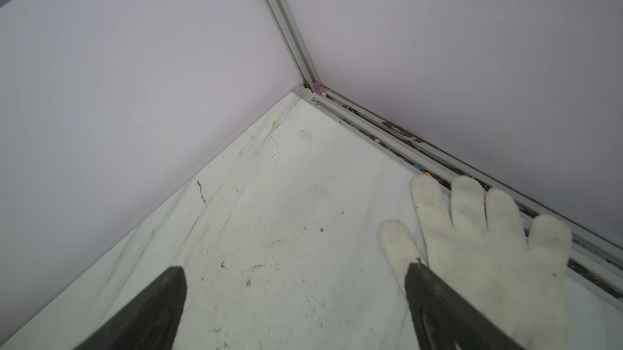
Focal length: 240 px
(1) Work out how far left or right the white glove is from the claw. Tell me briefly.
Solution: Roughly 196 millimetres right for the white glove.
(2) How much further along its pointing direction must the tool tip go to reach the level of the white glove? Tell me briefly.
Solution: 77 millimetres forward.
